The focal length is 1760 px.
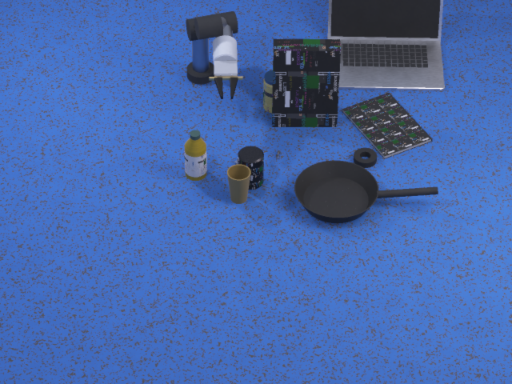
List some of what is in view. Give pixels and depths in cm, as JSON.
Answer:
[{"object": "cup", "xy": [238, 182], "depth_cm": 493.3}, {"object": "can", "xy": [254, 164], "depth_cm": 497.6}]

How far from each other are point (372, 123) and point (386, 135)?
0.066 meters

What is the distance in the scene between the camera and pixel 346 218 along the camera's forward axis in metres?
4.908

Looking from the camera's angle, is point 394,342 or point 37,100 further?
point 37,100

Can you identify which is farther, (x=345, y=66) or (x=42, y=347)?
(x=345, y=66)

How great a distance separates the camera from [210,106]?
531.8cm

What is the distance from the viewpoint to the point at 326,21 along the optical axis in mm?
5630

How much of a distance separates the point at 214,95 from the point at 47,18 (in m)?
0.664

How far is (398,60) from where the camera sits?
17.929 ft

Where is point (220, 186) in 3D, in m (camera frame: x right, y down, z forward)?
(-0.102, -0.015, 5.054)

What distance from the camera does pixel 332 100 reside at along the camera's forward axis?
517.7cm

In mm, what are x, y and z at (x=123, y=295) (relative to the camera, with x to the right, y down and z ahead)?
(-357, 279, 4735)

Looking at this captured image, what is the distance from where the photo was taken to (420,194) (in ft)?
16.260

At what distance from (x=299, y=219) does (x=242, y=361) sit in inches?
21.86

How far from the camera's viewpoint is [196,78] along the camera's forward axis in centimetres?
537.2

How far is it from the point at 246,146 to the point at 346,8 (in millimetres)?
620

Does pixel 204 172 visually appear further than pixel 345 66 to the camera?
No

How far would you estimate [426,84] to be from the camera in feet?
17.655
